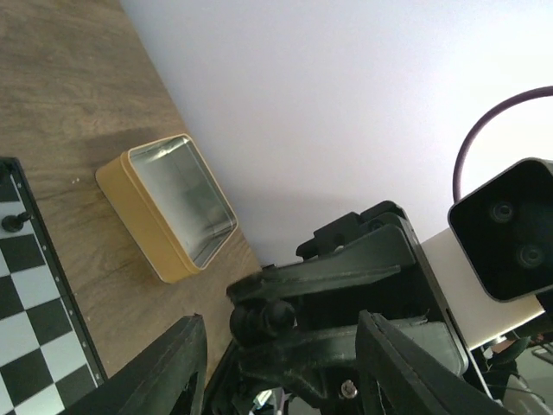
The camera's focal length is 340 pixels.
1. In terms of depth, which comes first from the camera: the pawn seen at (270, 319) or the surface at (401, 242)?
The pawn seen at (270, 319).
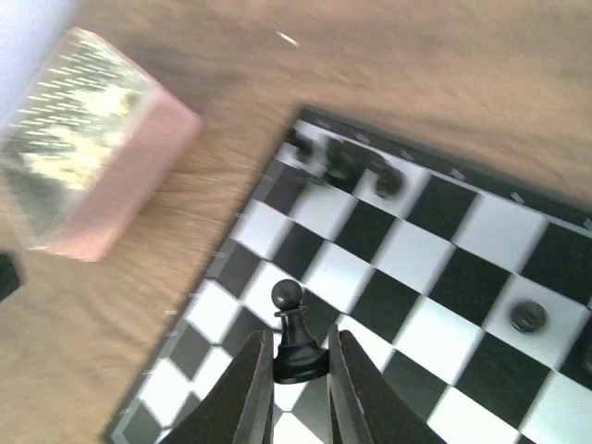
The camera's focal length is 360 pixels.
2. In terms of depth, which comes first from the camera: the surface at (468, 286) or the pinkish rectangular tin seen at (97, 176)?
The surface at (468, 286).
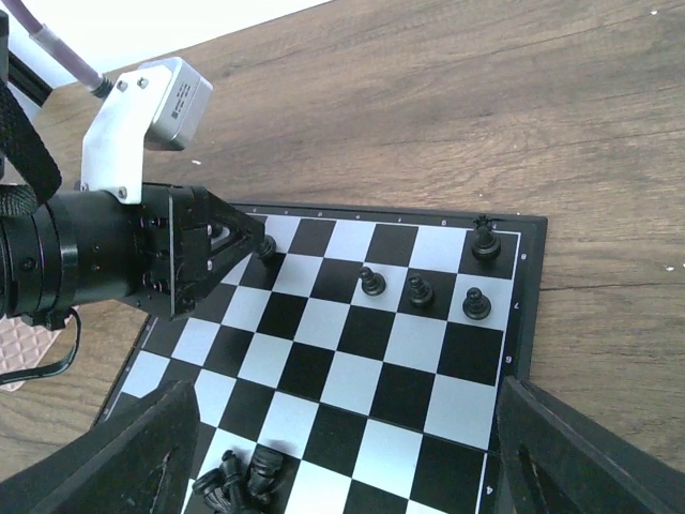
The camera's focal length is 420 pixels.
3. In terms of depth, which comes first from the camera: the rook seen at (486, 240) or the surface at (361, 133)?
The rook seen at (486, 240).
